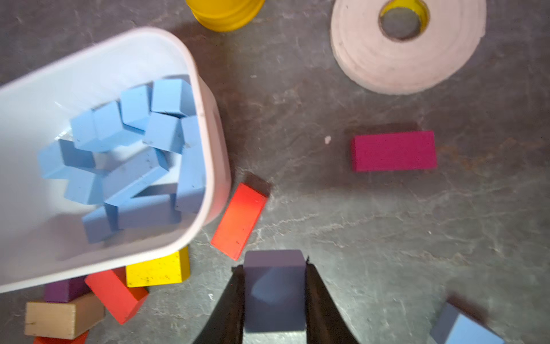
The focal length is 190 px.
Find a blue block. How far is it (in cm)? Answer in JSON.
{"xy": [276, 300], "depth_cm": 8.6}
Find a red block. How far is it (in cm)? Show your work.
Pixel: (239, 220)
Endpoints: (223, 252), (254, 190)
Span in the image = √((254 − 223)² + (252 − 190)²) = 69 px
Physical span ≈ 6.0 cm
Depth = focal length × physical span / span in the image = 190 × 6.0 / 69 = 16.5 cm
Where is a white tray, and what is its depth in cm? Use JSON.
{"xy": [214, 166], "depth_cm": 13.3}
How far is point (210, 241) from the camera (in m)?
0.194
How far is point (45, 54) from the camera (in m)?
0.257
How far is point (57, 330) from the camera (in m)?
0.182
